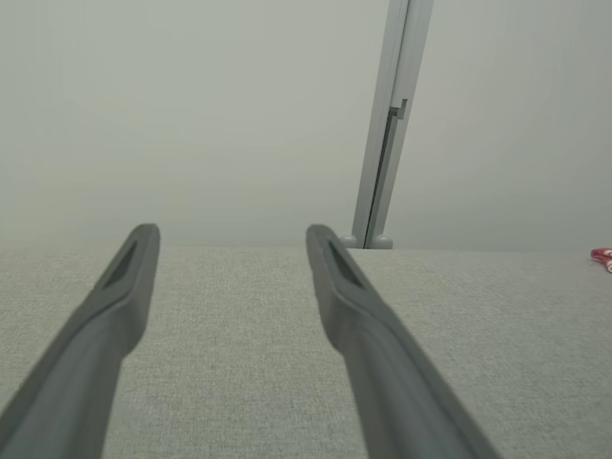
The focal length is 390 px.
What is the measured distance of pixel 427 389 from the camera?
0.216 ft

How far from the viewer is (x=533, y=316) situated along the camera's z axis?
1.209 ft

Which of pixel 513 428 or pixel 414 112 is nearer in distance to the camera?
pixel 513 428

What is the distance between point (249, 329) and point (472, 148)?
2.006 feet

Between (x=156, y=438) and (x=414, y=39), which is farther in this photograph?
(x=414, y=39)

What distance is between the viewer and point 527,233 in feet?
2.83

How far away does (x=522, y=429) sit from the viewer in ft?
0.85

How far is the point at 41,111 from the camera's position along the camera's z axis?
59.5cm

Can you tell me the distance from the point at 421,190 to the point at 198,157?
430mm

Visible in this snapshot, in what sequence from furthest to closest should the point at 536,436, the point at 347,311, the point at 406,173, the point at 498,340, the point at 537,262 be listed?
the point at 406,173 → the point at 537,262 → the point at 498,340 → the point at 536,436 → the point at 347,311

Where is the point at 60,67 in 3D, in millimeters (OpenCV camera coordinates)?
(-406, -270, 569)

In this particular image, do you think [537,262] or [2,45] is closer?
[537,262]

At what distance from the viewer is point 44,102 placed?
59.0 cm

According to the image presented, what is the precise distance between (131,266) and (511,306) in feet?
1.23

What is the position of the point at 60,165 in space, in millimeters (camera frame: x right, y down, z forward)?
(-449, -117, 641)

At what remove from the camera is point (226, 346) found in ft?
0.96

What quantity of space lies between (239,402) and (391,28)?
0.61m

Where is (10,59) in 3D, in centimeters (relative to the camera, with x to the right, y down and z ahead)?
(-48.6, -28.3, 55.1)

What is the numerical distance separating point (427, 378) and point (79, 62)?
0.70 metres

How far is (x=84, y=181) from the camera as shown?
661 millimetres

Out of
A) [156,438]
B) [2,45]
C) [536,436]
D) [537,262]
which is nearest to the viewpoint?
[156,438]

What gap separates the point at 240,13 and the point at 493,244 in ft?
2.19

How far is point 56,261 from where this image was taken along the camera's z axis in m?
0.39
